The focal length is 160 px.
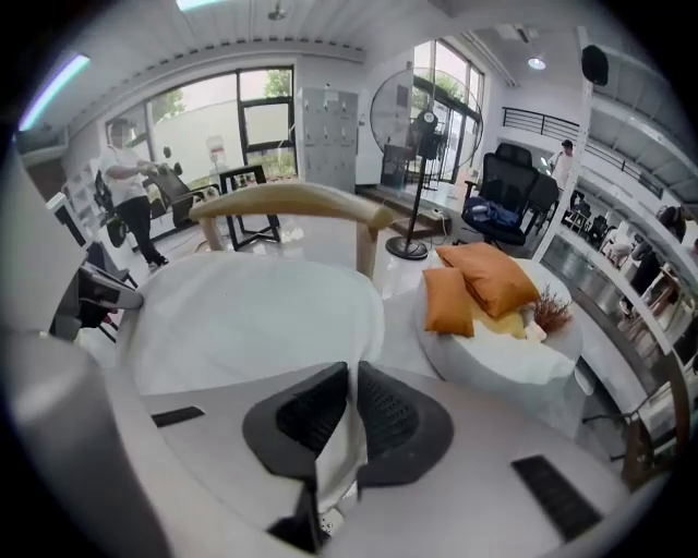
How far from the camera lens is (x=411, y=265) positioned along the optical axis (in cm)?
159.6

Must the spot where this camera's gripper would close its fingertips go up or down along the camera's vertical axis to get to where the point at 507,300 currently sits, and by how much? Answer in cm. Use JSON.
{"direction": "down", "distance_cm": 7.2}

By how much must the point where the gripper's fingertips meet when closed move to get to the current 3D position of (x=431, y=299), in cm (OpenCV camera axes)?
(39.5, 5.8, 68.5)

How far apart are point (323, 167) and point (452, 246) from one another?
9.875ft

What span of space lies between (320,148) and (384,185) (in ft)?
5.503

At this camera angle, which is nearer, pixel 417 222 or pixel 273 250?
pixel 273 250

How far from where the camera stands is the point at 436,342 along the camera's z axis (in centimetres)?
76.9

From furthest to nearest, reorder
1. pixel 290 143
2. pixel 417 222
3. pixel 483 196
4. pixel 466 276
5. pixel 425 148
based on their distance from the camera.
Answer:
pixel 290 143, pixel 417 222, pixel 483 196, pixel 425 148, pixel 466 276

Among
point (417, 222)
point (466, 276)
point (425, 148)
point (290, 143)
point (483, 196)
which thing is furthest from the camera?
point (290, 143)

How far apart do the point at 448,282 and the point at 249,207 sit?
89.7cm

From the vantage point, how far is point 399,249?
5.804 feet

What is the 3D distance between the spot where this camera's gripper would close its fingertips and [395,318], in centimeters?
105.1

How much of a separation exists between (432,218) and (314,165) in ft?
8.003

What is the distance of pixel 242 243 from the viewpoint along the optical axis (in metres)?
1.766

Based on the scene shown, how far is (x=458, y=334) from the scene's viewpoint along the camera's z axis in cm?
66.9

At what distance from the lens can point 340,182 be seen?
10.758 feet

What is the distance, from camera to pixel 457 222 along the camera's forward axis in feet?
6.994

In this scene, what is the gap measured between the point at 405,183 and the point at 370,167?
4.284 feet

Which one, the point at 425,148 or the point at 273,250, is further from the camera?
the point at 273,250

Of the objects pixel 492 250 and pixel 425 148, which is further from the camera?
pixel 425 148

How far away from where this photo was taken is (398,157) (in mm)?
3711

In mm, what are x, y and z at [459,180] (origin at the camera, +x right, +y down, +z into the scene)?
(4442, -4127, 5710)

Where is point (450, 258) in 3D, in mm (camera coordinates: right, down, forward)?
(644, -124, 1014)

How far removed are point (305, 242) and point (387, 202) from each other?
175.1 cm

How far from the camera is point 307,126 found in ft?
7.571

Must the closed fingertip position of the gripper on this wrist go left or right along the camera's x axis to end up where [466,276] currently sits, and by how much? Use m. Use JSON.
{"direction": "right", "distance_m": 0.670}

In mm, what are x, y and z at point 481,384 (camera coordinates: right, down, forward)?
(572, 484, 556)
